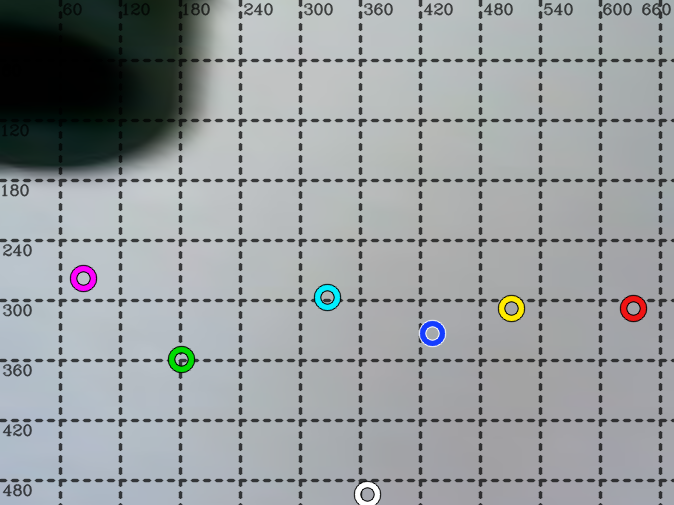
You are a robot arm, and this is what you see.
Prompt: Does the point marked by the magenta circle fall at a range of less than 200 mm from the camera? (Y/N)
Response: N.

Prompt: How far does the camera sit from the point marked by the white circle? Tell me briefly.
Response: Its depth is about 285 mm.

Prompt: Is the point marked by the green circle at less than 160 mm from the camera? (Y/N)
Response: N.

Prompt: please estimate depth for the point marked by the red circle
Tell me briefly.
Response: The camera is 304 mm from the point marked by the red circle.

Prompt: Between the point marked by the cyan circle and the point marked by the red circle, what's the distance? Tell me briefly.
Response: About 110 mm, straight-line.

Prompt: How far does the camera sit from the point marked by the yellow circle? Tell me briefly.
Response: Estimated at 303 mm.

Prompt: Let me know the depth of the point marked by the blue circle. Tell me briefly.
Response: I'd estimate 300 mm.

